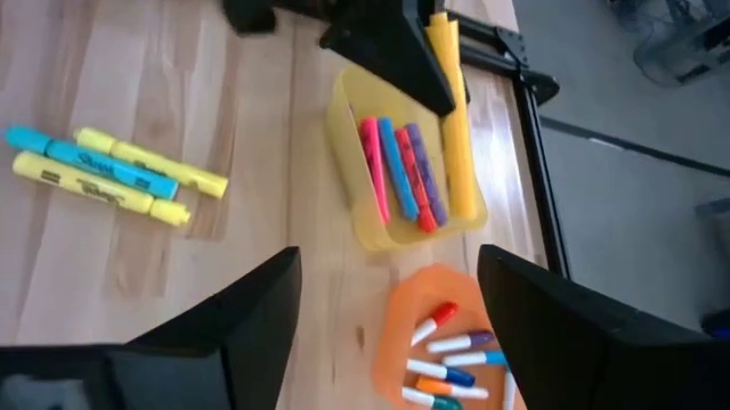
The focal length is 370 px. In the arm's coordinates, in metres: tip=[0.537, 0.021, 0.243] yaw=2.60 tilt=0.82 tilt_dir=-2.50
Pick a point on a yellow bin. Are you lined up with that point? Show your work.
Yellow bin: pixel (402, 177)
Where the gripper would land if it went straight down: (268, 325)
Offset right in the image ~ 0.128 m
Offset up in the image ~ 0.160 m
Image right, in the arm's axes = (cos(yaw), sin(yaw)) = (cos(2.60), sin(2.60)) = (-0.857, 0.516)
Image up, in the arm's axes = (-sin(yaw), cos(yaw)) = (-0.516, -0.857)
Move = offset right * image right + offset up * image up = 0.128 * (-0.857, 0.516) + 0.160 * (-0.516, -0.857) = (-0.192, -0.071) m
Goal = tip + move = (0.537, 0.021) + (-0.192, -0.071) = (0.345, -0.050) m
Distance to move = sqrt((-0.192)**2 + (-0.071)**2) = 0.205 m
Lined up (within 0.02 m)? 0.205 >= 0.02, so no
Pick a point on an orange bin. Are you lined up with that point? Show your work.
Orange bin: pixel (402, 324)
Where the gripper would land if it went straight down: (268, 325)
Offset right in the image ~ 0.125 m
Offset up in the image ~ 0.004 m
Image right, in the arm's axes = (cos(yaw), sin(yaw)) = (cos(2.60), sin(2.60)) = (-0.857, 0.516)
Image up, in the arm's axes = (-sin(yaw), cos(yaw)) = (-0.516, -0.857)
Move = offset right * image right + offset up * image up = 0.125 * (-0.857, 0.516) + 0.004 * (-0.516, -0.857) = (-0.109, 0.061) m
Goal = tip + move = (0.537, 0.021) + (-0.109, 0.061) = (0.428, 0.082) m
Distance to move = sqrt((-0.109)**2 + 0.061**2) = 0.125 m
Lined up (within 0.02 m)? 0.125 >= 0.02, so no
